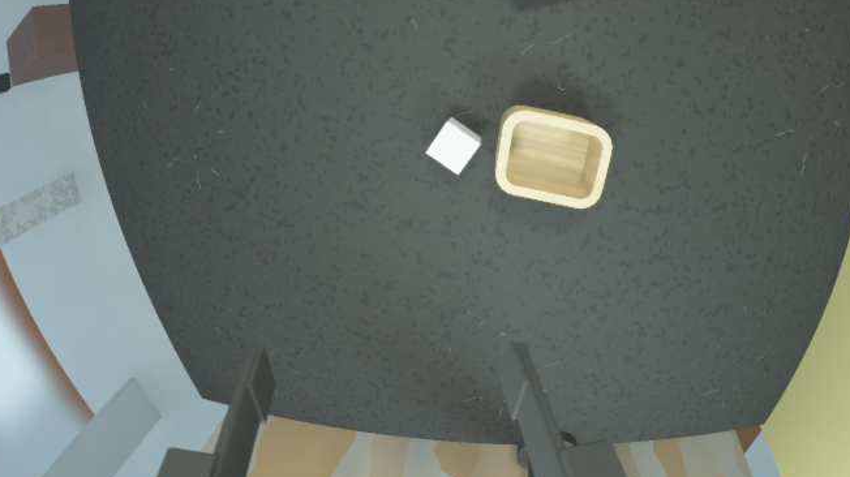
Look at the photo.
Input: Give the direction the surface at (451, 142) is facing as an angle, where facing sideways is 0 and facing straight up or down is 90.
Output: Around 90°
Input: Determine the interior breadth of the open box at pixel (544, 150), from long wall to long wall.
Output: Around 5.1 cm
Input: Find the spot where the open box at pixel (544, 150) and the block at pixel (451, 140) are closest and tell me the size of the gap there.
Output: Around 1.5 cm
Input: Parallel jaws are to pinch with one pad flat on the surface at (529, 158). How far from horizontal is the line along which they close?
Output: Around 90°
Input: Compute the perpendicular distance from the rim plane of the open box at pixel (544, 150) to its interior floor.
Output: Around 4.3 cm
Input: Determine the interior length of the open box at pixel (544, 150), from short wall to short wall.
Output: Around 7.0 cm
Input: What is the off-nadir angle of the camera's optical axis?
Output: Around 27°
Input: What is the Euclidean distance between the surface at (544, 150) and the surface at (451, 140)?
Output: Around 8.1 cm
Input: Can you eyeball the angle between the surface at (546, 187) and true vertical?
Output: Around 1°
